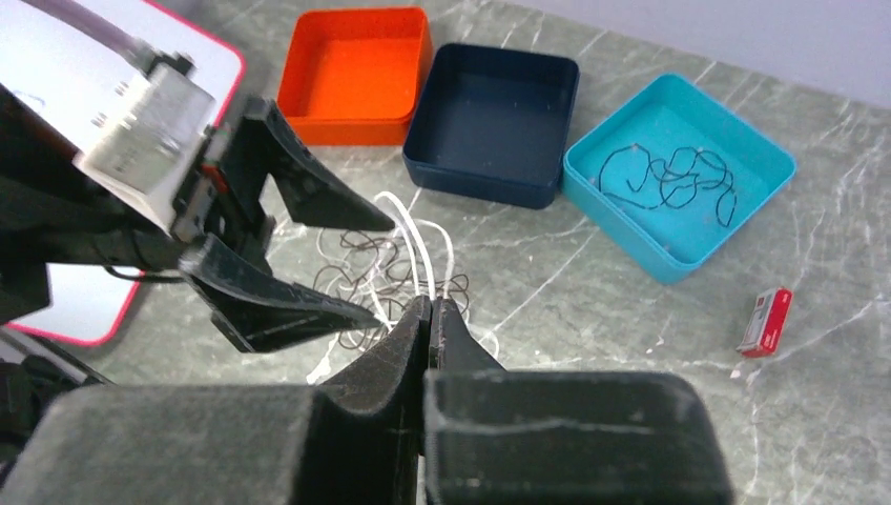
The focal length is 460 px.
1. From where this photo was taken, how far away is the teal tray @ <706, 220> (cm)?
The distance between the lens and the teal tray @ <706, 220> is 52.2 centimetres.
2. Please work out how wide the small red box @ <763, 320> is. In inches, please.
Edge to edge, the small red box @ <763, 320> spans 1.2 inches.
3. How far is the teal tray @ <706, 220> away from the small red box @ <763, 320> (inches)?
Measured point to point, the teal tray @ <706, 220> and the small red box @ <763, 320> are 5.0 inches apart.
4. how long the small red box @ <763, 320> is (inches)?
The true length of the small red box @ <763, 320>, not its pixel size, is 2.9 inches.
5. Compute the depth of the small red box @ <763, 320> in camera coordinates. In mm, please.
The camera sees the small red box @ <763, 320> at a depth of 451 millimetres.
